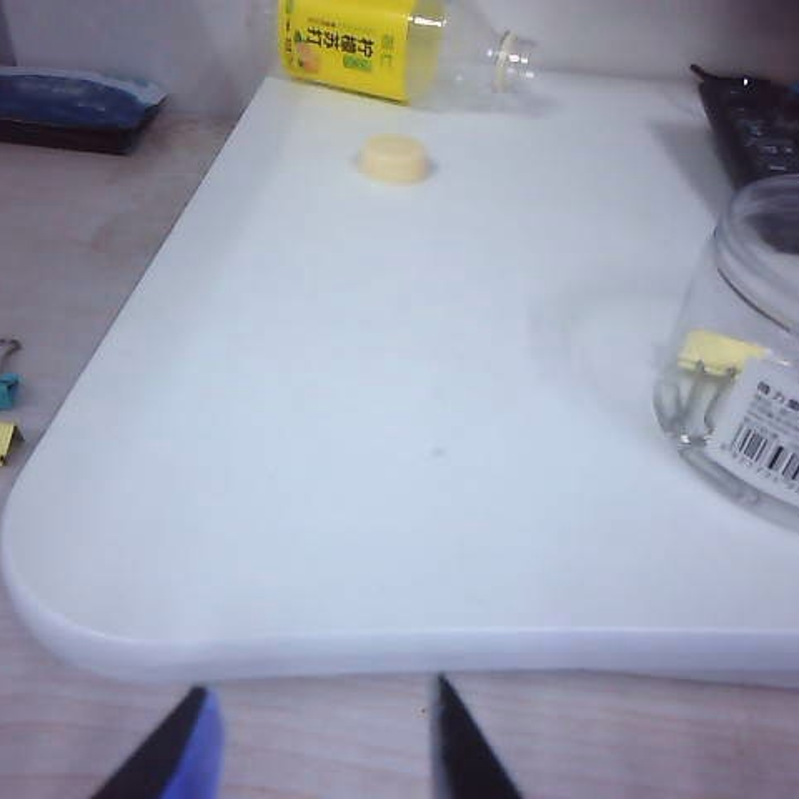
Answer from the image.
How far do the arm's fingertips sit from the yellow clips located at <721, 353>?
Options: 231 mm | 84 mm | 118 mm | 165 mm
165 mm
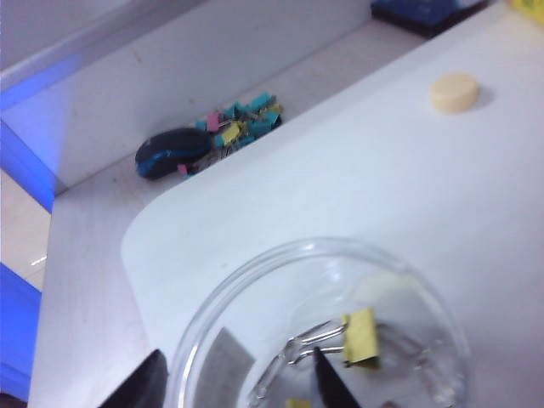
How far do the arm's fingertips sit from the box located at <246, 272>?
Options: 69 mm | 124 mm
69 mm
